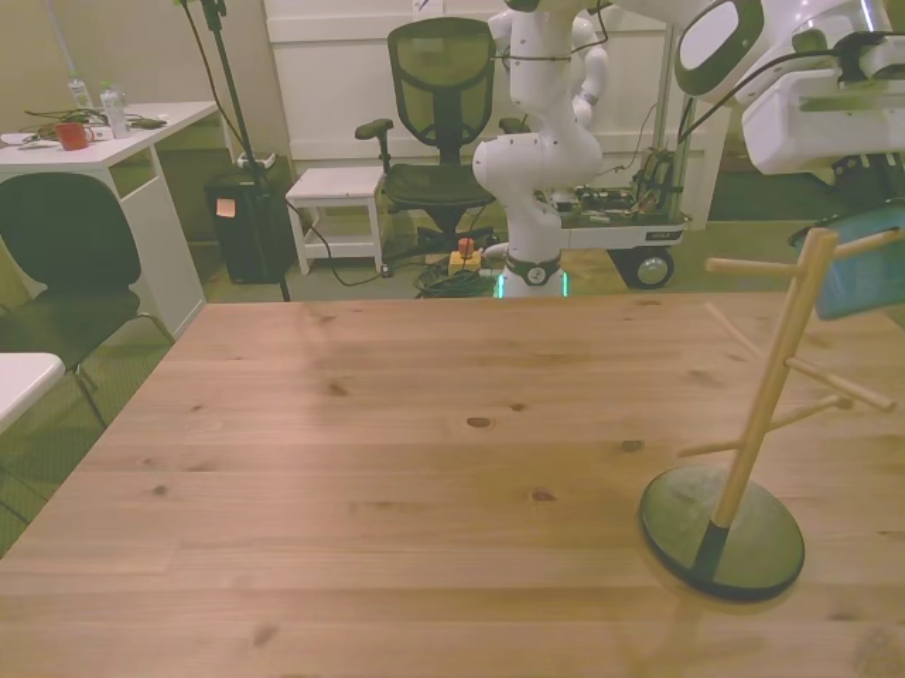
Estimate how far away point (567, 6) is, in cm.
86.1
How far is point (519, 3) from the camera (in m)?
0.84
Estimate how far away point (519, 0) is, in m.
0.83
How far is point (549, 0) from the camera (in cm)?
84.0
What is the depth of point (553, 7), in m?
0.86
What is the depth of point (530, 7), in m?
0.85
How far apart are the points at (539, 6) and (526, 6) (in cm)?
2.1
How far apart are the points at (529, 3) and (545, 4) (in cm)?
2.8
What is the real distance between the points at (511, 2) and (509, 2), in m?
0.003
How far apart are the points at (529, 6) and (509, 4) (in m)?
0.03
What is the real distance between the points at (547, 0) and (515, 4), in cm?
4.9
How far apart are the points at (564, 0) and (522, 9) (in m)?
0.07
